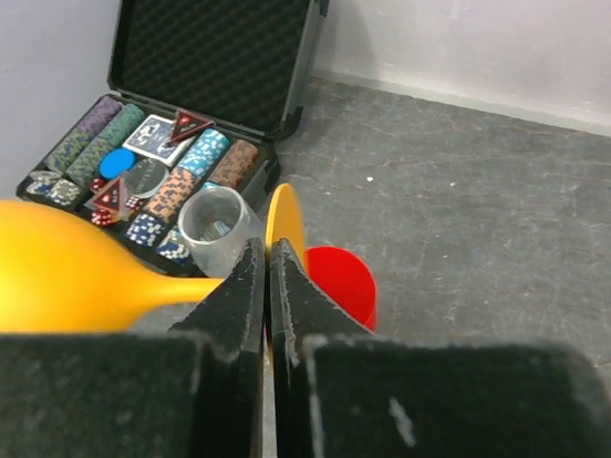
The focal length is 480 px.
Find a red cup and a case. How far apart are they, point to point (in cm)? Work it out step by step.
Red cup: pixel (340, 274), depth ≈ 38.4 cm
Case: pixel (219, 21), depth ≈ 64.8 cm
Difference across the image ≈ 32.5 cm
Depth difference = 64.8 - 38.4 = 26.4 cm
Total distance = sqrt(difference across the image^2 + depth difference^2) = sqrt(32.5^2 + 26.4^2) = 41.9 cm
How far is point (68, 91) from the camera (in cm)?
81.5
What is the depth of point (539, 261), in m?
0.49
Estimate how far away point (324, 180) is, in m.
0.62
